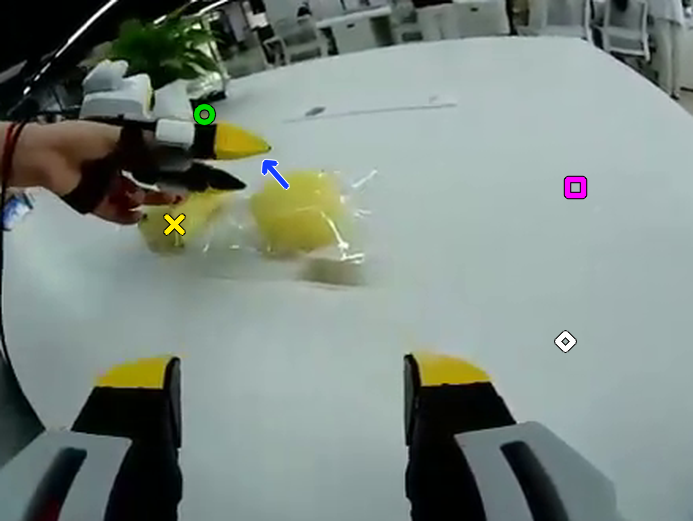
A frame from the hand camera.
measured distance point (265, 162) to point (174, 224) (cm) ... 17.1
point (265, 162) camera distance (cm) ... 43.9
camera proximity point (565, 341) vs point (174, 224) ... point (565, 341)
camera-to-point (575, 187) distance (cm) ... 25.4
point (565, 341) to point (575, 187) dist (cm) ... 16.3
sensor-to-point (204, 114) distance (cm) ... 80.1
